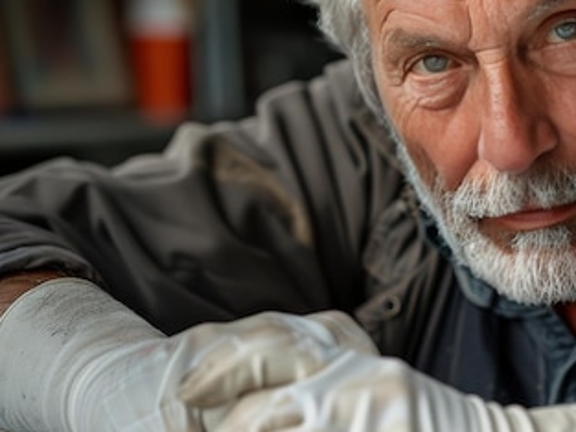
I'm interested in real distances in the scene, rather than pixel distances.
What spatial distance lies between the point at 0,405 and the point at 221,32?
292cm

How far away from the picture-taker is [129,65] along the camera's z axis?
3.93m

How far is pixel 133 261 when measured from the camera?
1.44m

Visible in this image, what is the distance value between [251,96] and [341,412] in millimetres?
3354

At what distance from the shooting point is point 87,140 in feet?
11.3

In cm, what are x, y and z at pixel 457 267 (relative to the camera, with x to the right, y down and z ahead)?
(19, 6, 149)

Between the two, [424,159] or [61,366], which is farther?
[424,159]

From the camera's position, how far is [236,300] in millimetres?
1493

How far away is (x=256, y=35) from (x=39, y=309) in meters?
3.14

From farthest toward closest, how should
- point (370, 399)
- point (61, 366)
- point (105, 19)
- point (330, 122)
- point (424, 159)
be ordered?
1. point (105, 19)
2. point (330, 122)
3. point (424, 159)
4. point (61, 366)
5. point (370, 399)

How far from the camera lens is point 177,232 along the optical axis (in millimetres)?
1508

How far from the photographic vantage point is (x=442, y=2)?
1.28 m

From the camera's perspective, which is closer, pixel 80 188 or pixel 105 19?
pixel 80 188

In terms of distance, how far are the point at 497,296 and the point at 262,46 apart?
287cm

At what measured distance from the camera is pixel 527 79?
1277 millimetres

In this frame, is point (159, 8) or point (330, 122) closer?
point (330, 122)

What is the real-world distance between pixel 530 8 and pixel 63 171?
587mm

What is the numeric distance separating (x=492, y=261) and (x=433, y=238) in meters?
0.16

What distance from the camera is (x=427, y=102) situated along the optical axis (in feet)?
4.44

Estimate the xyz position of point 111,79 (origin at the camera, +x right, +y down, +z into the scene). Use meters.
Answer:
(-0.50, -0.39, 3.82)

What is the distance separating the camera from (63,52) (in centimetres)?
366

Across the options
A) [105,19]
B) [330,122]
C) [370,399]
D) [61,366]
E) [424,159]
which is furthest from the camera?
[105,19]

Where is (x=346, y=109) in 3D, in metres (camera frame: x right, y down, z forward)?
(0.07, -0.13, 1.67)
